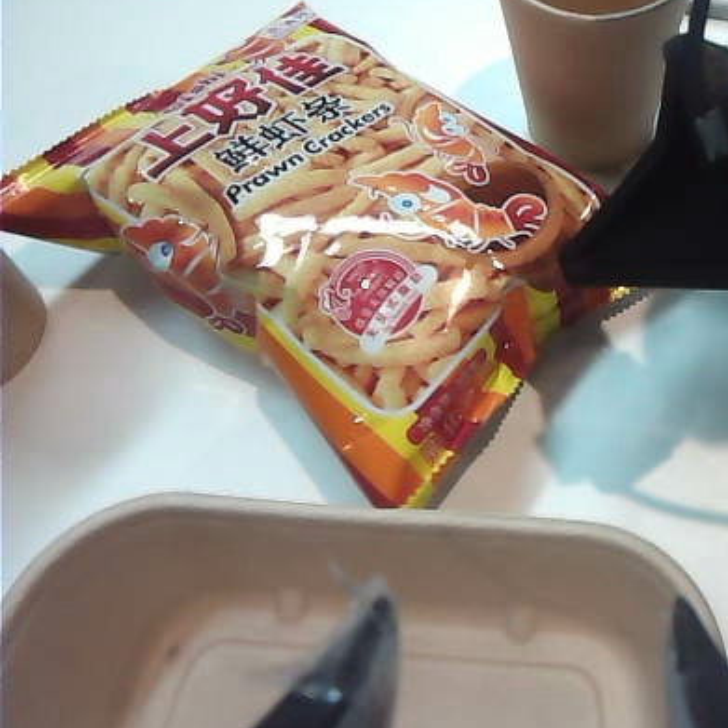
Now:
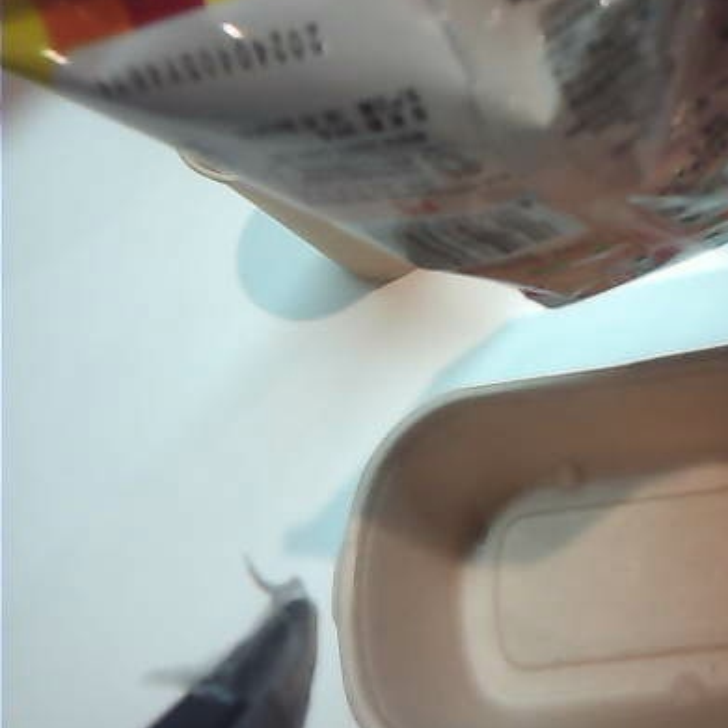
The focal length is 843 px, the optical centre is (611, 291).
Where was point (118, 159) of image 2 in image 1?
out of view
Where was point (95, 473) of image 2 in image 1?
out of view
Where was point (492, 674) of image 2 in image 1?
out of view
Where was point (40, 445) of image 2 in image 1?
out of view
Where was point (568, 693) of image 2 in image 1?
out of view
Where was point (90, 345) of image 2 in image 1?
out of view
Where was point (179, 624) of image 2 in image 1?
out of view
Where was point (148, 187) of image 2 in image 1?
out of view
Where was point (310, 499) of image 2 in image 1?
out of view
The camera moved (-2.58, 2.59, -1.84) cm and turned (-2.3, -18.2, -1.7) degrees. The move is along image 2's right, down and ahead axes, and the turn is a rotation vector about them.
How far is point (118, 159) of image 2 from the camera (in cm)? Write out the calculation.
Match in image 1: out of view, so can't triangulate
Depth by eye ≈ 43.3 cm
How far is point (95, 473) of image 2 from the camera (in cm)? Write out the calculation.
Match in image 1: out of view, so can't triangulate
Depth by eye ≈ 35.2 cm
